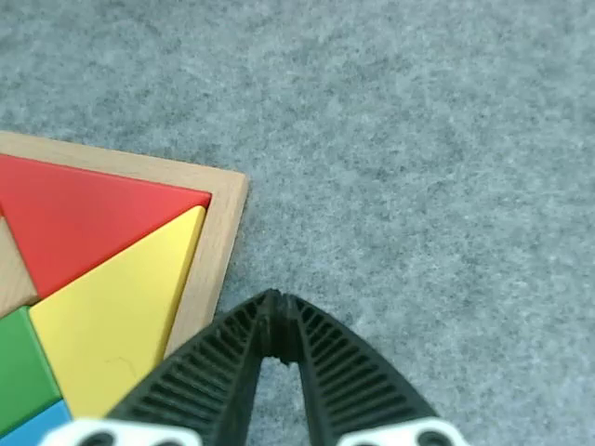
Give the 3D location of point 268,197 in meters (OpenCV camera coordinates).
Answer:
(-0.015, -0.010, 0.157)

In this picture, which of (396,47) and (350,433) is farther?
(396,47)

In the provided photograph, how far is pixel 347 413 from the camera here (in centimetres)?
8.2

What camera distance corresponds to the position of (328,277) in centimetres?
14.7

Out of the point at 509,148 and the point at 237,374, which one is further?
the point at 509,148

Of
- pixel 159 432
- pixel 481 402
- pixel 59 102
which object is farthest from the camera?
pixel 59 102

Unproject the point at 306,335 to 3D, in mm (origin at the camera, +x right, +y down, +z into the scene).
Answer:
(-1, 28, 105)

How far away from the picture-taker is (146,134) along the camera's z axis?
169 mm

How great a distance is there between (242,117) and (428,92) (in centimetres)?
7.3

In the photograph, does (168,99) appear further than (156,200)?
Yes

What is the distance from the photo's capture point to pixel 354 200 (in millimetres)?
154

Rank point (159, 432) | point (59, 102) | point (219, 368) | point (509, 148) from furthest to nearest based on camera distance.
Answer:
point (59, 102), point (509, 148), point (219, 368), point (159, 432)

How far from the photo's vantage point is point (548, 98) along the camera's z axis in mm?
158

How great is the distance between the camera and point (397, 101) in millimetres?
163

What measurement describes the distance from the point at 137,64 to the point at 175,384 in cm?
14.3

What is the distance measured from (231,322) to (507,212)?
0.102 m

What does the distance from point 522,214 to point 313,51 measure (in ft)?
0.335

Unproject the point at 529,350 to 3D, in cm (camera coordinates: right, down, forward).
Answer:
(7.1, 4.1, 13.5)

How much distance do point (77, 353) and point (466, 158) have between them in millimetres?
149

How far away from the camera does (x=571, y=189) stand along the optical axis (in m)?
0.148

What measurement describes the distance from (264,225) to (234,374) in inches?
2.75

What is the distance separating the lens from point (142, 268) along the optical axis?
0.467ft

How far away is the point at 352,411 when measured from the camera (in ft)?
0.270
